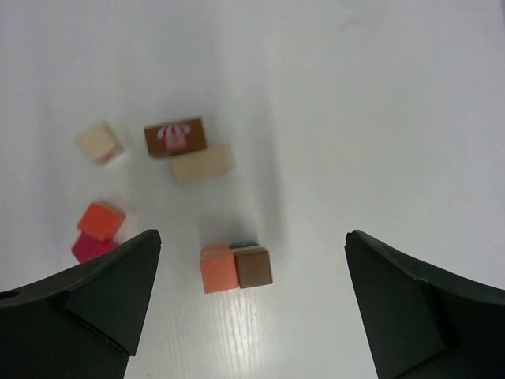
If a divider were set up midway between the red-orange cube at (102, 220) and the dark brown block at (251, 260), which compartment would the dark brown block at (251, 260) end up in, from the camera's view: right or left?
=> right
Seen from the camera, does reaching the pale wood block at (213, 162) from its right put the hand between the red-orange cube at (102, 220) and the pale wood block at (213, 162)?
=> no
